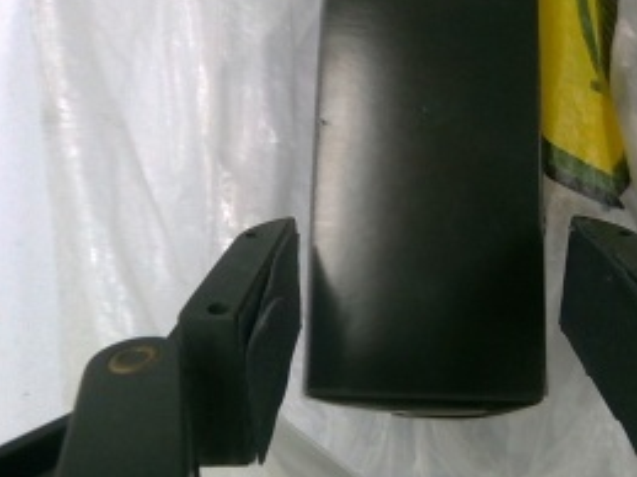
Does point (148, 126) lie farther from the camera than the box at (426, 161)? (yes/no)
yes
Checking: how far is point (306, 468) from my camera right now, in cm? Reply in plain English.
Point (306, 468) appears at a camera distance of 16.3 centimeters.
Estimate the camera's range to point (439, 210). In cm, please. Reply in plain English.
Seen from the camera, point (439, 210) lies at a depth of 9.1 centimeters.
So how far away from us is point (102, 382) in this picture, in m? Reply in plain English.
Point (102, 382) is at a depth of 0.066 meters.
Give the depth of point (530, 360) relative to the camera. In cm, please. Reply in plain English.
The distance from the camera to point (530, 360) is 8.5 centimeters.
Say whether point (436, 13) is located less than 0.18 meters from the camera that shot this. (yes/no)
yes
